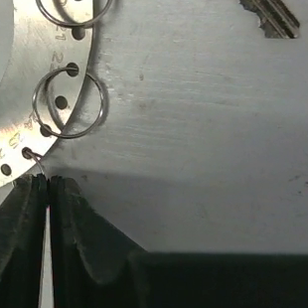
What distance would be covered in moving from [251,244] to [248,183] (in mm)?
20

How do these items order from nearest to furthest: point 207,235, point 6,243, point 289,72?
1. point 6,243
2. point 289,72
3. point 207,235

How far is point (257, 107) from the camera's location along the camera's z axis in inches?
4.96

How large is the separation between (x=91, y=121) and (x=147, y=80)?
23 mm

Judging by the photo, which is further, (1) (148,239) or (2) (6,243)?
(1) (148,239)

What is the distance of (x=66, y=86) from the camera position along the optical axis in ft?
0.44

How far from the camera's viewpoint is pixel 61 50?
131 millimetres

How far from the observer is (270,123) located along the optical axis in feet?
0.41

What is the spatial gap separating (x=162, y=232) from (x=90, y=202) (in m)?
0.03

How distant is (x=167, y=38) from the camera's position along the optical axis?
12.5cm

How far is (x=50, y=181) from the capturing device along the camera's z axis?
0.14 meters

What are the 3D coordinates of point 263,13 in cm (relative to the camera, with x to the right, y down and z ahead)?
(2.7, -3.6, 11.6)

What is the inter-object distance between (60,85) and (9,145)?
3.0 centimetres

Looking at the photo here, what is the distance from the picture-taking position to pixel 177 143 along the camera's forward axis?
135 mm

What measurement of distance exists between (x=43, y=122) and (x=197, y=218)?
5.8 centimetres

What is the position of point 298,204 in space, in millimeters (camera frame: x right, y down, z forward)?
(39, 14, 132)

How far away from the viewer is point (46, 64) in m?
0.13

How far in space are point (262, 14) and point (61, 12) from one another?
5.7 cm

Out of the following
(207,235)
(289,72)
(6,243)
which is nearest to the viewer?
(6,243)

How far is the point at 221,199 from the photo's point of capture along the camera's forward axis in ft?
0.45

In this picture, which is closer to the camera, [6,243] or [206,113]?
[6,243]

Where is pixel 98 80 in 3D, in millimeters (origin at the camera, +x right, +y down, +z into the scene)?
(-17, -23, 134)
